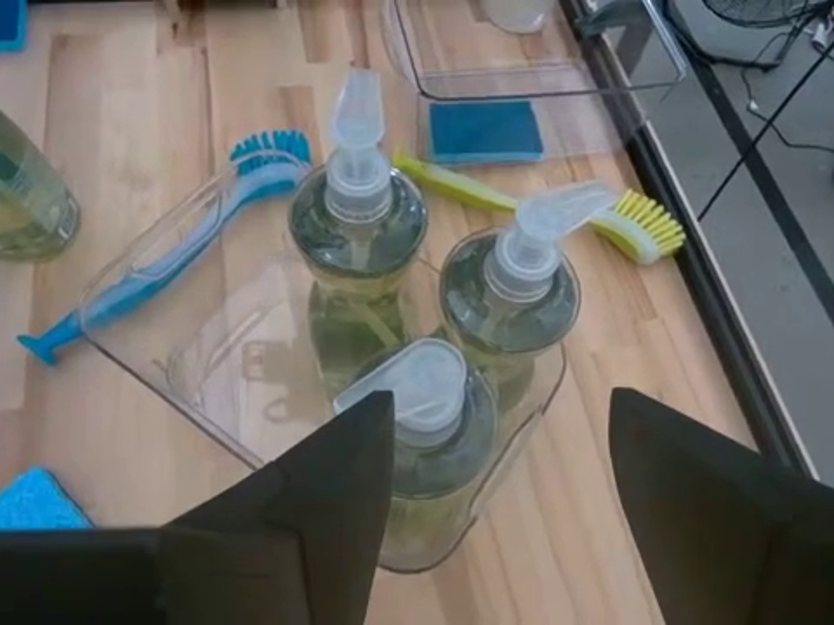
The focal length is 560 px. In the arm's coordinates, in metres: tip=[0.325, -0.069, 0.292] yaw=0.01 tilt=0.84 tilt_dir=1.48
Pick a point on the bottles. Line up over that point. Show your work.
Bottles: pixel (423, 426)
Spot straight below the gripper: (448, 501)
Offset right in the image: about -0.012 m
Offset up in the image: about 0.018 m
Image right, in the arm's axes = (cos(yaw), sin(yaw)) = (cos(0.01), sin(0.01)) = (1.000, 0.010)
Image up, in the arm's axes = (-sin(yaw), cos(yaw)) = (-0.010, 1.000)
Move = offset right * image right + offset up * image up = -0.012 * (1.000, 0.010) + 0.018 * (-0.010, 1.000) = (-0.012, 0.018) m
Goal = tip + move = (0.325, -0.069) + (-0.012, 0.018) = (0.313, -0.051) m
Distance to move = sqrt((-0.012)^2 + 0.018^2) = 0.022 m
Lined up before the move (within 0.02 m)? 0.022 >= 0.02, so no
